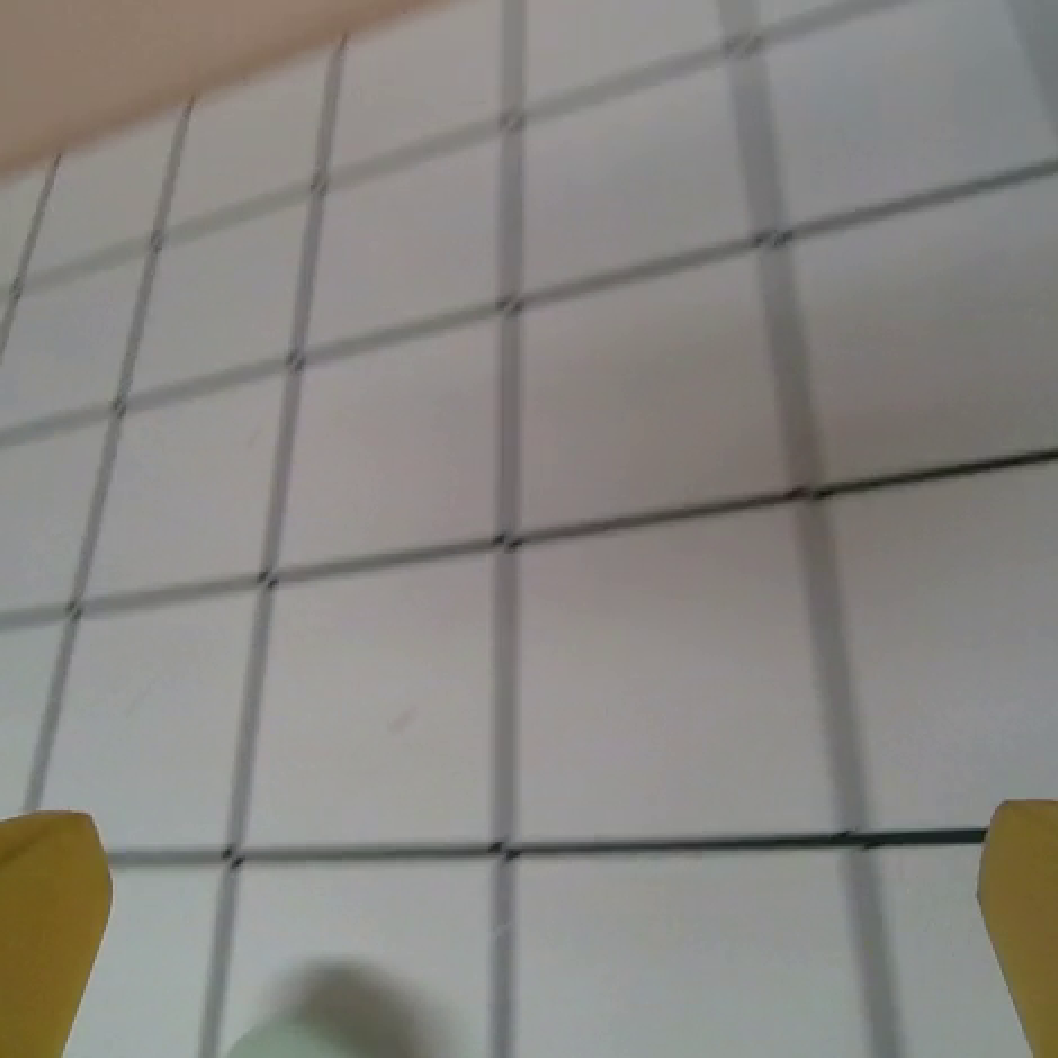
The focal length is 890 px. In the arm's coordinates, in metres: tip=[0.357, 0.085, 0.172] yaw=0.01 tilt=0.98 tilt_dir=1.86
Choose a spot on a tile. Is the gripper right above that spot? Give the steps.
Tile: at (665, 647)
Going straight down, the gripper lands at: (782, 918)
Offset right in the picture: about -0.024 m
Offset up in the picture: about 0.076 m
Picture right, in the arm's axes = (cos(yaw), sin(yaw)) = (cos(0.01), sin(0.01)) = (1.000, 0.010)
Picture up, in the arm's axes = (-sin(yaw), cos(yaw)) = (-0.010, 1.000)
Move = offset right * picture right + offset up * picture up = -0.024 * (1.000, 0.010) + 0.076 * (-0.010, 1.000) = (-0.025, 0.076) m
Target = tip + move = (0.357, 0.085) + (-0.025, 0.076) = (0.332, 0.161) m
Distance to move = sqrt((-0.025)^2 + 0.076^2) = 0.080 m
Lined up (within 0.02 m)? 0.080 >= 0.02, so no
